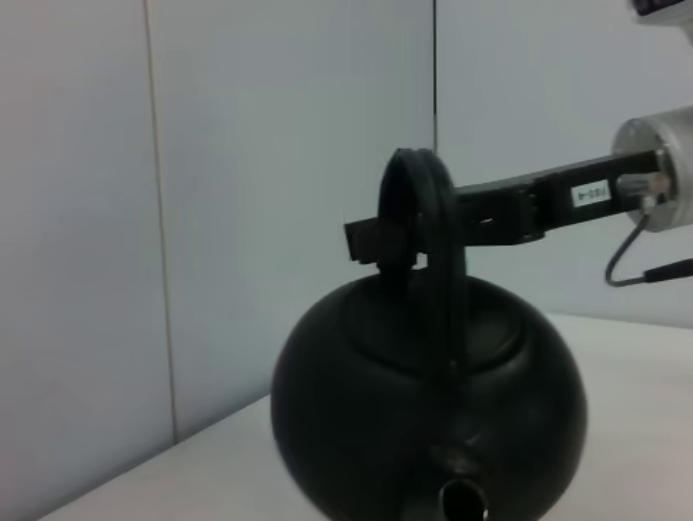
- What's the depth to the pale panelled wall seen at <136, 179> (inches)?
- It's roughly 21.6 inches from the lens.
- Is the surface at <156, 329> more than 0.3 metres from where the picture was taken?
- Yes.
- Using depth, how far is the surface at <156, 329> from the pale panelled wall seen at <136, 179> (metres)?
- 0.103 metres or so.
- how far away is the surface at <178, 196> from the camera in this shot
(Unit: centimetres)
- About 58.2 centimetres from the camera.
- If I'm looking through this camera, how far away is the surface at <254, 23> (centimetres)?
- About 62.9 centimetres from the camera.
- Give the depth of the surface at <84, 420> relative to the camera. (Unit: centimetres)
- Its depth is about 53.3 centimetres.
